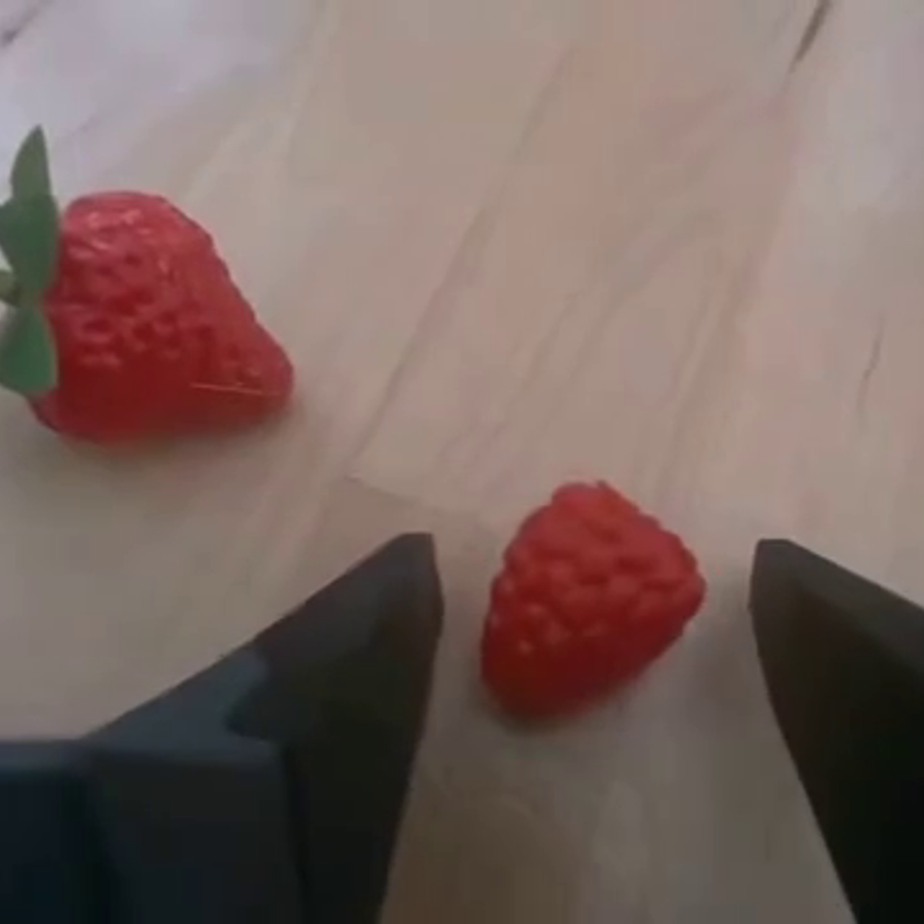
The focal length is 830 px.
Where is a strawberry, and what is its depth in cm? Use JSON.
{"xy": [142, 324], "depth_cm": 10.4}
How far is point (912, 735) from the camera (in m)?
0.068
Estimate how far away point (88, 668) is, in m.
0.103
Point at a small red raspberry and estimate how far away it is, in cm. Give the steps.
Pixel: (586, 591)
Edges: (488, 691), (659, 521)
Apparent span = √((659 − 488)² + (691 − 521)²) = 241 px
Physical span ≈ 2.9 cm
Distance = focal length × physical span / apparent span = 830 × 2.9 / 241 = 10.0 cm
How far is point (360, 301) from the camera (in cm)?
12.8
